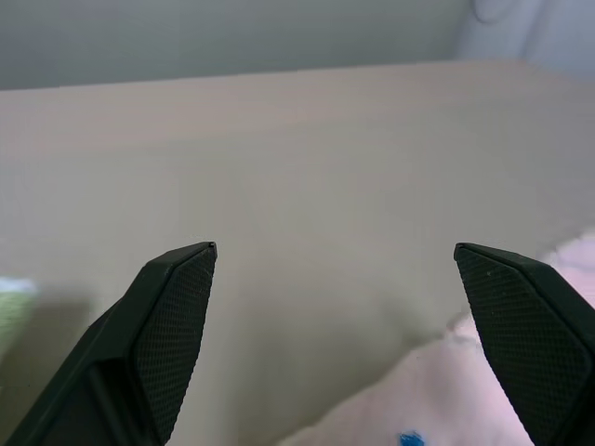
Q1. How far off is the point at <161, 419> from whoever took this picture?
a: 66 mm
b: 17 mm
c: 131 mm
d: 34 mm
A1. a

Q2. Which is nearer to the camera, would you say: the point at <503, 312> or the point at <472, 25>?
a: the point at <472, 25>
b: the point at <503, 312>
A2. b

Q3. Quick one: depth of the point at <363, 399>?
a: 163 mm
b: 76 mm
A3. a

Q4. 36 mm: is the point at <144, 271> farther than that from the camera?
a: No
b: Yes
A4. b

